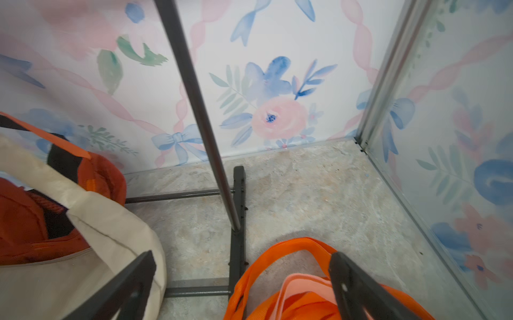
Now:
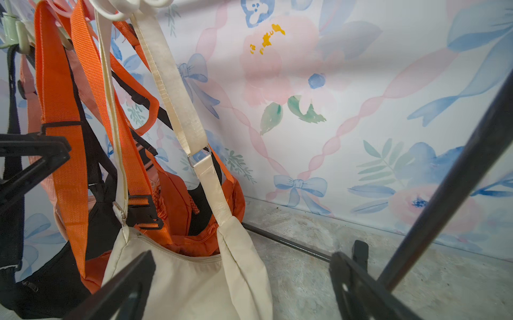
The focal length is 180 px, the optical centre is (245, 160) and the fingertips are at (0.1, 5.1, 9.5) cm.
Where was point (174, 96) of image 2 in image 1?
out of view
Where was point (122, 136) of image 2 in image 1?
out of view
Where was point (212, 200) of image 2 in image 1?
[41, 183]
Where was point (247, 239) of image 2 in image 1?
[115, 208]
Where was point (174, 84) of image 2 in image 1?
out of view
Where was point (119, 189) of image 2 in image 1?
out of view
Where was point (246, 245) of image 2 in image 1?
[116, 213]
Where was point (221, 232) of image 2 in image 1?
[73, 214]
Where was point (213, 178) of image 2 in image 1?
[18, 154]
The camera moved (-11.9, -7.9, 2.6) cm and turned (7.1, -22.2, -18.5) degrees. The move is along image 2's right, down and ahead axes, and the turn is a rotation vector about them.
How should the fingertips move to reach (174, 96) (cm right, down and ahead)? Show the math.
In image 1: out of view, so can't triangulate
Depth by eye ~ 21.0 cm
Right of the camera ~ -8.2 cm
Down from the camera ~ -7.0 cm
From the fingertips = (right, down, depth) - fingertips = (-8.2, -7.0, 21.0) - (0.1, 5.1, 9.5) = (-8.3, -12.1, 11.5) cm
Between the fingers? no
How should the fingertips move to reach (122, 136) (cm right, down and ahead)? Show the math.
In image 1: out of view, so can't triangulate
Depth by eye ~ 23.3 cm
Right of the camera ~ -15.9 cm
Down from the camera ~ -2.9 cm
From the fingertips = (right, down, depth) - fingertips = (-15.9, -2.9, 23.3) - (0.1, 5.1, 9.5) = (-16.0, -8.0, 13.8) cm
Between the fingers? no
